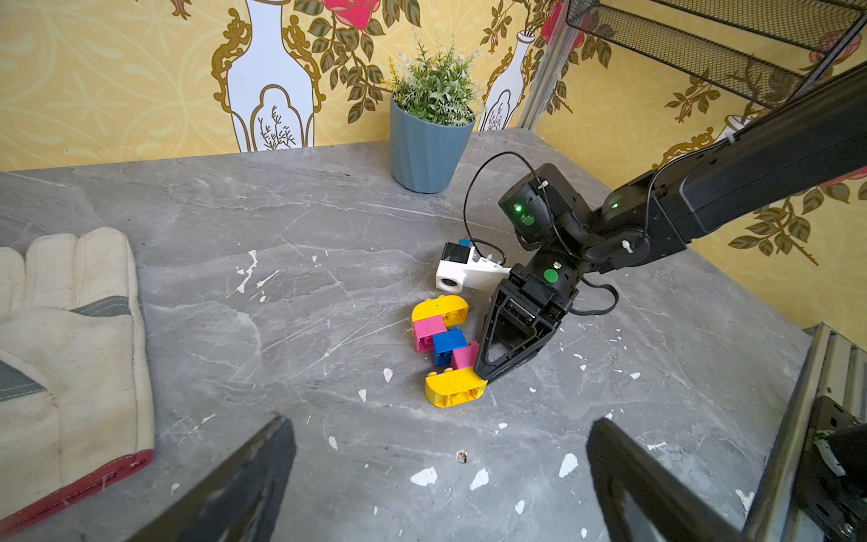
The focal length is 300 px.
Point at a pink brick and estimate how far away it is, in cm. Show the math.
Pixel: (426, 328)
Opposite edges: (414, 337), (446, 329)
Apparent size = sqrt((446 - 414)^2 + (337 - 329)^2) = 33 px
True size: about 3.3 cm
Distance from the camera = focal length * true size / apparent size = 300 * 3.3 / 33 = 30.0 cm
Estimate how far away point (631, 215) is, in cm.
27.9
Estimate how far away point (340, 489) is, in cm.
23.5
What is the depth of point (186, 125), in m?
0.445
